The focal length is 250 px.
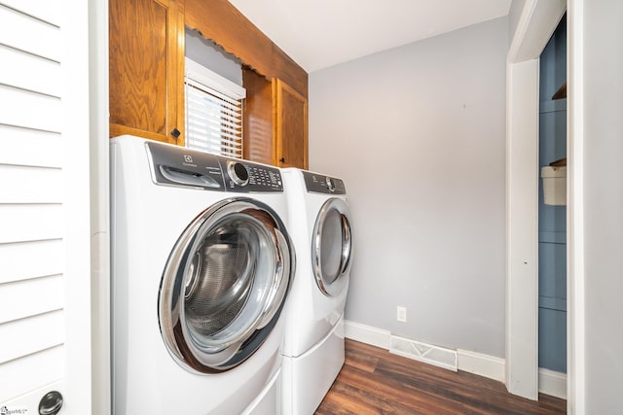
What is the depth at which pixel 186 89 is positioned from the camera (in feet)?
5.15

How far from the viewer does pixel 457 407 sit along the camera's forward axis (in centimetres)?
139

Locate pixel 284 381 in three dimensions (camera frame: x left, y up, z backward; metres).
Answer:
(0.13, -0.83, -1.19)

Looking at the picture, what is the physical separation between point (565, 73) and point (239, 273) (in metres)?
2.15

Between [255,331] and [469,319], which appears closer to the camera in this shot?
[255,331]

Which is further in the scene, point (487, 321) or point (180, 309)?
point (487, 321)

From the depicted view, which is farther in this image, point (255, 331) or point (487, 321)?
point (487, 321)

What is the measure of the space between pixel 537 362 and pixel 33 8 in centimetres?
244

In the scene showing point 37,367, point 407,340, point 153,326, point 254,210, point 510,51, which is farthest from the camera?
point 407,340

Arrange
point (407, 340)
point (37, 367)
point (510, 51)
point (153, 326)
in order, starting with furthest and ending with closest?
point (407, 340)
point (510, 51)
point (153, 326)
point (37, 367)

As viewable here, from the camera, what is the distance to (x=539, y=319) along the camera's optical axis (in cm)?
154

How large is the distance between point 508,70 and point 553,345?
169 centimetres

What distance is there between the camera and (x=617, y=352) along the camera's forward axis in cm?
56

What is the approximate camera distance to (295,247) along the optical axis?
3.98ft

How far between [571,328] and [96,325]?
1220 mm

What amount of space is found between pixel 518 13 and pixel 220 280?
6.62ft

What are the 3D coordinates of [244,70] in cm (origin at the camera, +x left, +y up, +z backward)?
(51, 106, -192)

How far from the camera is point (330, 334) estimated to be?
4.92ft

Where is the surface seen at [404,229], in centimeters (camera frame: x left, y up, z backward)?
(-71, -17, -191)

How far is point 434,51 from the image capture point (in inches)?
70.8

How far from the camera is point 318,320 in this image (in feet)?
4.24

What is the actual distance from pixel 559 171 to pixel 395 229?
1.00 metres

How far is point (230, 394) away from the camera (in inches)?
32.6
